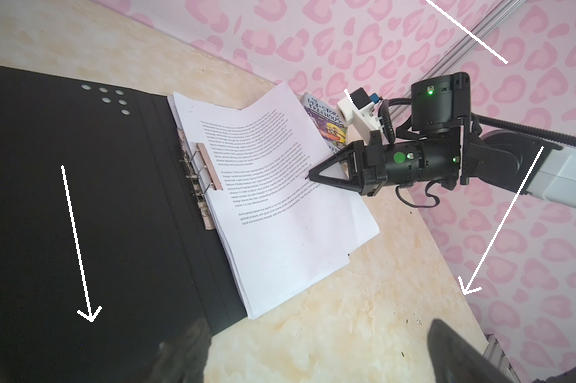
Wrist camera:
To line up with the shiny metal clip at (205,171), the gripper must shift left.
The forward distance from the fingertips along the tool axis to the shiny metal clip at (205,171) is two hundred fourteen millimetres.
